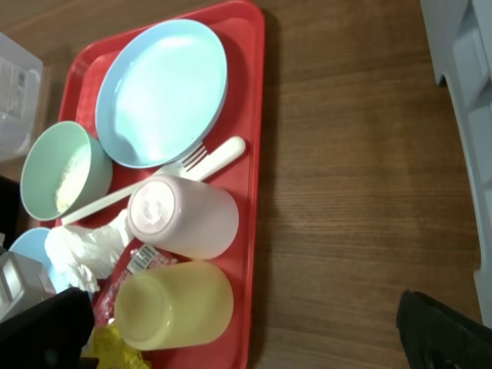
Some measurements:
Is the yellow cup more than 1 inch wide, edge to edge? Yes.
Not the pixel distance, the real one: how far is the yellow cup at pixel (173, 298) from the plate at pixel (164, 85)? Around 10.4 inches.
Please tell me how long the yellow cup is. Around 3.9 inches.
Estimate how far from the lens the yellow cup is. Around 9.5 inches.
